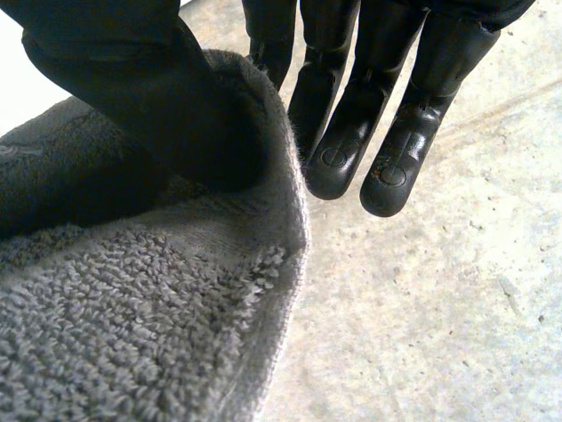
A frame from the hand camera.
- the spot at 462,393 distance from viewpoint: 63.5 cm
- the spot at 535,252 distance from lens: 63.3 cm
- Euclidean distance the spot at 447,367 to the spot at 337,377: 20.4 cm
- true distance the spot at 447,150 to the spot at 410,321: 34.1 cm
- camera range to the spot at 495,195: 65.9 cm
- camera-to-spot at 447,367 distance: 64.5 cm
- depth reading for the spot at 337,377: 68.7 cm
